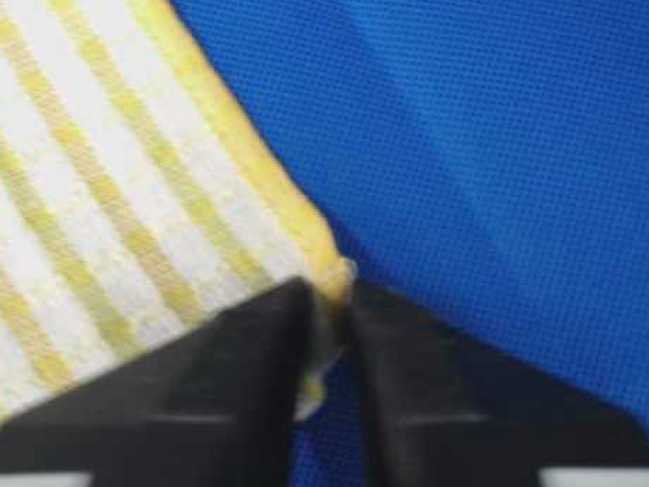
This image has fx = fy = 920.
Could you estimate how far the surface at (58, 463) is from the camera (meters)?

0.08

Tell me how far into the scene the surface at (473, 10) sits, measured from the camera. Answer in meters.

0.19

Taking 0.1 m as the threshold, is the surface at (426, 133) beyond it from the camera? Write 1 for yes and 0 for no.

1

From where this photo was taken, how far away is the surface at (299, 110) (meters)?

0.18

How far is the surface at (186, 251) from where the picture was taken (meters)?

0.16

